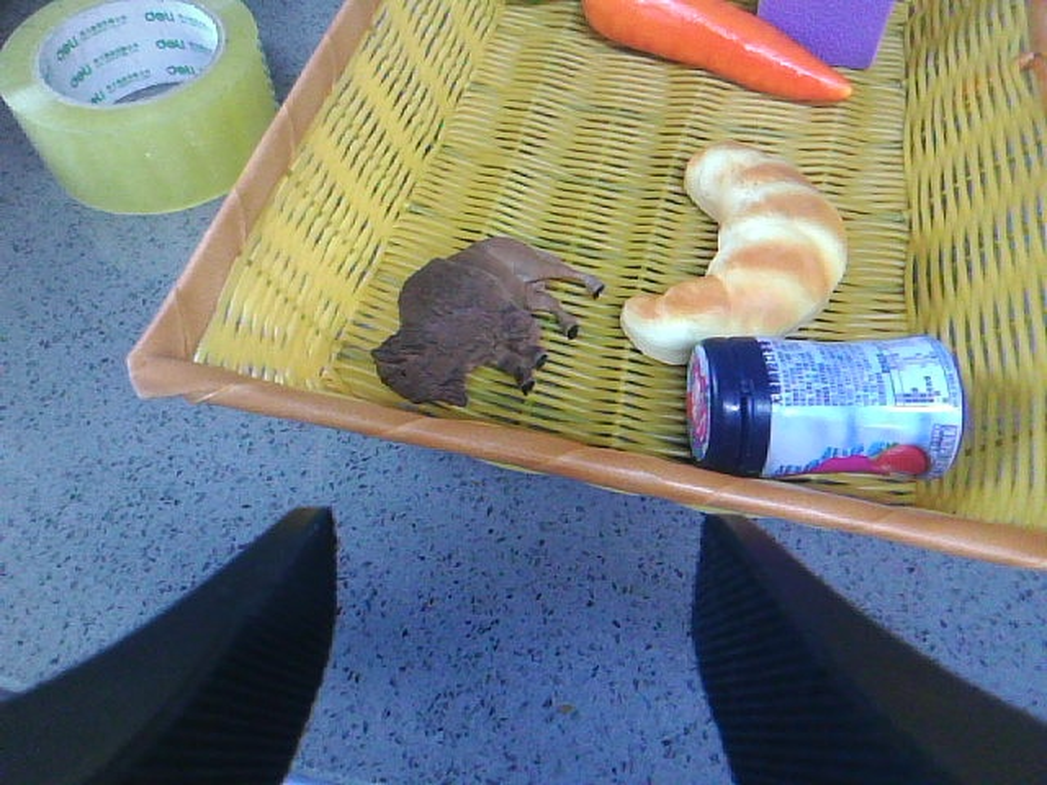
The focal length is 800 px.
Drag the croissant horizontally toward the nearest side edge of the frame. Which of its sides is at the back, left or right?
Left.
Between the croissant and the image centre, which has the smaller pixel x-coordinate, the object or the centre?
The centre.
